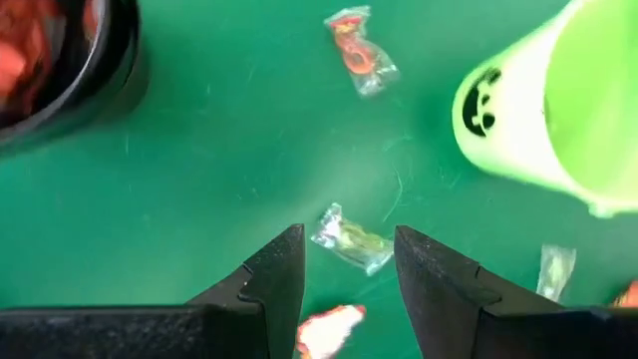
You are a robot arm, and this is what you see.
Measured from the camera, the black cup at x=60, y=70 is 8.8 inches away.
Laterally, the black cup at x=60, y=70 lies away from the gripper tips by 7.6 inches to the left.
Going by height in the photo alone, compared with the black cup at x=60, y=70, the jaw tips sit lower.
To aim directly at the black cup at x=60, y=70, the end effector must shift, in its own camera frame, up.
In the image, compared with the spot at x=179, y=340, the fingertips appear higher.
